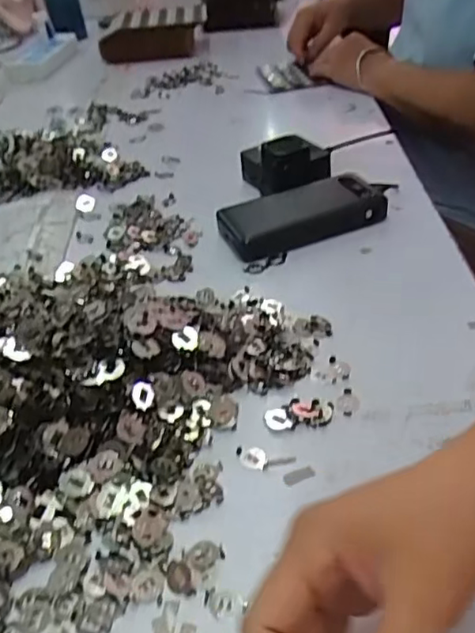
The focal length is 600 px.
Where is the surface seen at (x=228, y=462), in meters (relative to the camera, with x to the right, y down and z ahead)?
(-0.006, 0.094, 0.381)

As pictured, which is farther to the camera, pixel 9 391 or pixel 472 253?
pixel 472 253

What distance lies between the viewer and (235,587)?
314mm

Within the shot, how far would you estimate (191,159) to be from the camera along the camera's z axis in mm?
752

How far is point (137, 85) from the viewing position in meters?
0.977

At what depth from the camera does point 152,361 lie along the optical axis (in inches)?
15.97

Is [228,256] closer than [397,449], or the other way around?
[397,449]

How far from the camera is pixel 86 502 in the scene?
360mm

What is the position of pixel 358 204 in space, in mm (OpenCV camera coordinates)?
(116, -106, 572)

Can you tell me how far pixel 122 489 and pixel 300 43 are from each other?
88.3 centimetres

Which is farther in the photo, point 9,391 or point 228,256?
point 228,256

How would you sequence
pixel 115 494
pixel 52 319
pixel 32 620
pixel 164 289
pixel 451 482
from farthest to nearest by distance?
pixel 164 289
pixel 52 319
pixel 115 494
pixel 32 620
pixel 451 482

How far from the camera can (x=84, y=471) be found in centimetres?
36.6

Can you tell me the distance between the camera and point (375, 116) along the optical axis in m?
0.838

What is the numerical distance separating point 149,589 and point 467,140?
2.211 ft

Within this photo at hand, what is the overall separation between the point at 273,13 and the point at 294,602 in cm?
122.4

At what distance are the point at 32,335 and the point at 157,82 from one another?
27.43 inches

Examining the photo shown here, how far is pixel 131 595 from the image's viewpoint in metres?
0.316

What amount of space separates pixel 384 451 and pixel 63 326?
0.747 feet

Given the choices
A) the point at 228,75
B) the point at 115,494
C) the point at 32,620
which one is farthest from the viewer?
the point at 228,75

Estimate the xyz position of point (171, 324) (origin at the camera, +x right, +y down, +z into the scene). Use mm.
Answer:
(-45, 6, 420)

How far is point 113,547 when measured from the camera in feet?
1.121

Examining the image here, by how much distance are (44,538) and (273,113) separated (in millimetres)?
742
